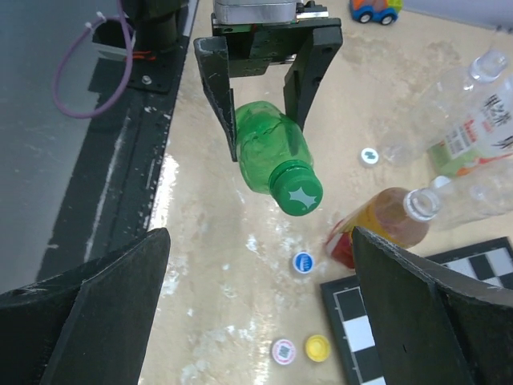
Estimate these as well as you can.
Q: In a camera coordinate system whose z axis points into the scene, would the white cap located at (284, 349) sit at a higher z than the green bottle located at (273, 154)?
(A) yes
(B) no
A: A
Q: If a robot told to pick up whichever of the white cap located at (284, 349) or the amber-brown plastic bottle located at (397, 214) is on the right grabbed the wrong one, which did it grab?
(A) the white cap
(B) the amber-brown plastic bottle
A: A
Q: Reading this photo left to right like a line of text, which comes first, the amber-brown plastic bottle located at (397, 214) or the white cap located at (284, 349)?
(A) the white cap
(B) the amber-brown plastic bottle
A: A
Q: Suppose the image is rotated 180 degrees. Which of the white cap located at (284, 349) or the green cap located at (296, 188) would end up nearer the bottom edge?
(A) the green cap
(B) the white cap
A: A
